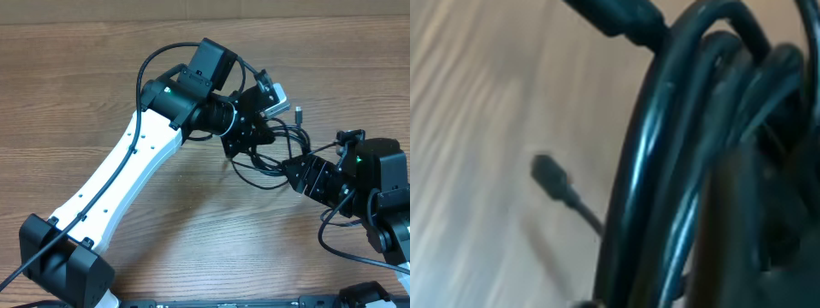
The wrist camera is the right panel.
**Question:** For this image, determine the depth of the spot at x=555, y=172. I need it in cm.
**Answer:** Approximately 36.9 centimeters

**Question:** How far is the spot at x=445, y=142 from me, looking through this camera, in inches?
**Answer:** Approximately 14.0 inches

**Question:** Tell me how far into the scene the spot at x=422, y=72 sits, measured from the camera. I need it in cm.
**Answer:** Approximately 36.8 centimeters

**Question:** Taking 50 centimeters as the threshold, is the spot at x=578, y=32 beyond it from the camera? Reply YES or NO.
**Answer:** NO

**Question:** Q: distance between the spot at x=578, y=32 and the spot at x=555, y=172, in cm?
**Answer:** Approximately 10.6 centimeters

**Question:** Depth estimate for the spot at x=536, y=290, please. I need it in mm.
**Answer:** Approximately 341 millimeters

